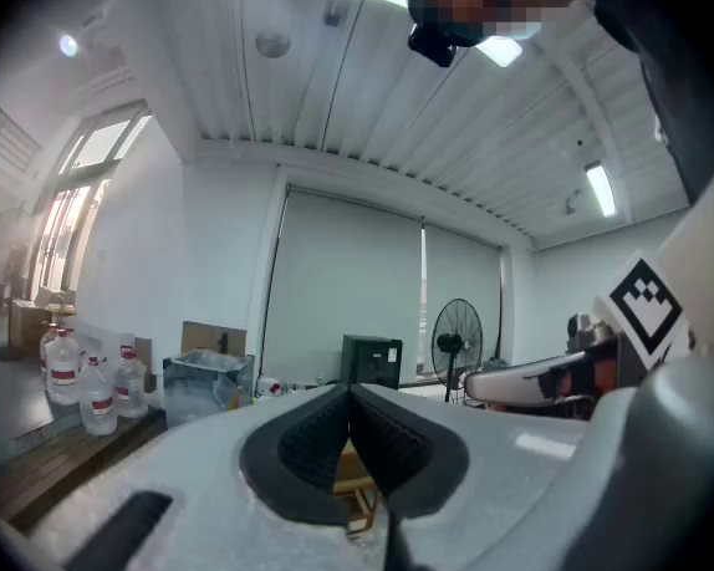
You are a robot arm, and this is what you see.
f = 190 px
Prompt: Camera distance of the surface at x=340, y=331? I need it in feet. Number only.
Response: 6.2

Prompt: Camera distance of the surface at x=504, y=210? I need it in feet. Number only.
Response: 8.3

Prompt: Camera distance of the surface at x=488, y=264? I need it in feet. Number only.
Response: 9.5

Prompt: Camera distance of the surface at x=286, y=366? I need it in feet. Number only.
Response: 5.5

Prompt: Camera distance of the surface at x=361, y=377? I need it in feet. Number only.
Response: 4.2

